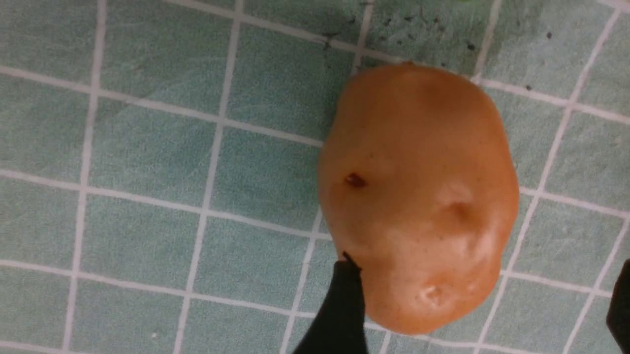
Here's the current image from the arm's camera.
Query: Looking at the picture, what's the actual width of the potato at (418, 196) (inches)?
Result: Best guess: 2.5 in.
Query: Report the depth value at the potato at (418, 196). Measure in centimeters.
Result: Looks like 13.0 cm.
